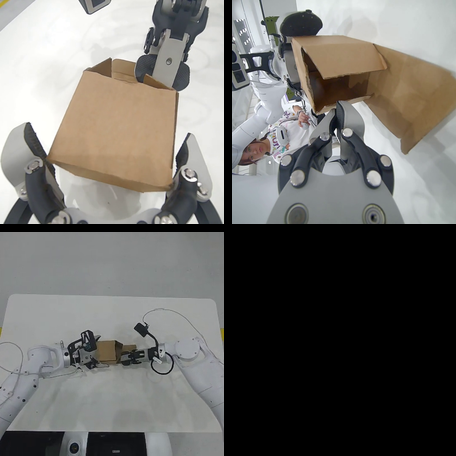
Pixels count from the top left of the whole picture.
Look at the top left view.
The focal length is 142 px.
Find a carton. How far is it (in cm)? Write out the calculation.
Pixel: (117, 126)
Endpoints: (67, 109), (174, 137)
Apparent size = √((174 − 67)² + (137 − 109)²) = 111 px
Physical size ≈ 8.3 cm
Distance = focal length × physical size ÷ apparent size = 142 × 8.3 ÷ 111 = 10.6 cm
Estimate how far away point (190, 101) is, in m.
0.210
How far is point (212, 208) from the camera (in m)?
0.075
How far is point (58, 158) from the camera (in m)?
0.091
